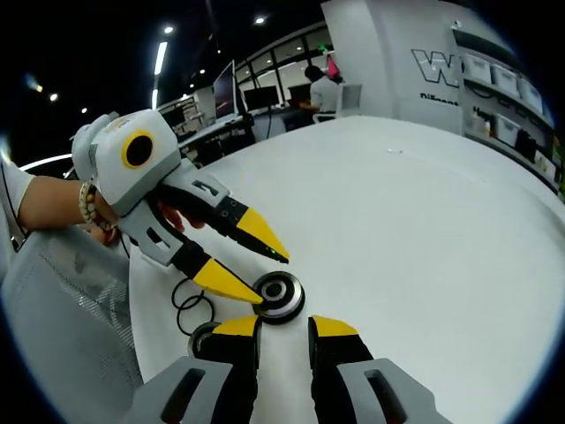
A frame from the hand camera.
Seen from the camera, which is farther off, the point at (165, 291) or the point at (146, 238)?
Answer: point at (165, 291)
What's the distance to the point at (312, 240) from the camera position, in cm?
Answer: 20.0
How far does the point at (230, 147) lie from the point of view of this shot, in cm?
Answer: 268.6
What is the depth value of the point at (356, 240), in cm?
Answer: 18.6
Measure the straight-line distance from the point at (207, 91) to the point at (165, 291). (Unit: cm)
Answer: 563.9
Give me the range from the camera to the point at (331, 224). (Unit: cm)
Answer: 21.4
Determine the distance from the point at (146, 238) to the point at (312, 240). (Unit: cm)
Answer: 15.9
